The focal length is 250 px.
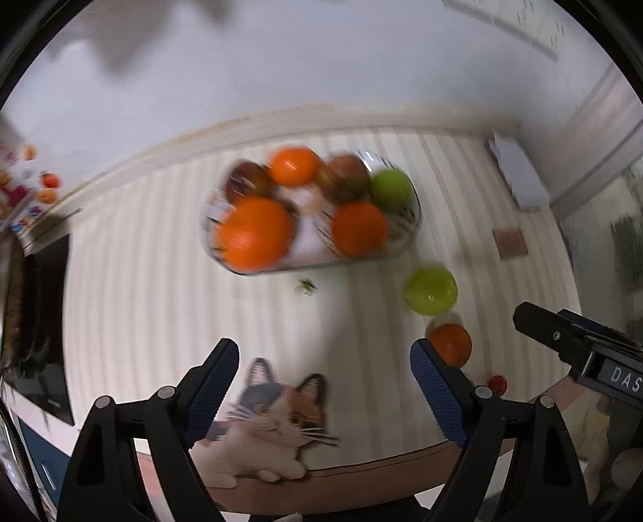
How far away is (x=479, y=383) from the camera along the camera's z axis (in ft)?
0.79

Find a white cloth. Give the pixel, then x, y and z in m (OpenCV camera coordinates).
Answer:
[515, 175], at (0.337, -0.154, 0.320)

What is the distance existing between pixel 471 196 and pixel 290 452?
0.43 metres

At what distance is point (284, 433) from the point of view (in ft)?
0.76

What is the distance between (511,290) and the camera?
279mm

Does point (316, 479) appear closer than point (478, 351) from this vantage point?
Yes

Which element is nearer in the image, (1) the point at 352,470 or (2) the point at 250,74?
(1) the point at 352,470

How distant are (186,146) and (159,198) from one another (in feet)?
0.31

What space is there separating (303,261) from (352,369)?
0.438 ft

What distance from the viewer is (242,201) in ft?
0.82

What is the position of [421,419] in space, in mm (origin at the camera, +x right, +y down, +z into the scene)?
(117, 185, 232)

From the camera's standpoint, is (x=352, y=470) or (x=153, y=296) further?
(x=153, y=296)

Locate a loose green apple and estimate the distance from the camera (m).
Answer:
[430,290], 0.239 m

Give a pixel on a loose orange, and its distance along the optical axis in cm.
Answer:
(450, 345), 21.7 cm

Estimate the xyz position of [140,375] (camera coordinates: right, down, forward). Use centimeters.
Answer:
(-25.1, 15.3, 24.9)

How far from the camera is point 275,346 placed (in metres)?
0.27

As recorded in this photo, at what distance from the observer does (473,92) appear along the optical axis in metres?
0.29

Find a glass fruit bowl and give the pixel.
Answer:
[409, 232]

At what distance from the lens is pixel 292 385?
0.822 feet

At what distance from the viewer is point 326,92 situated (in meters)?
0.30

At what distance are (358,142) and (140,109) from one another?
33.9cm
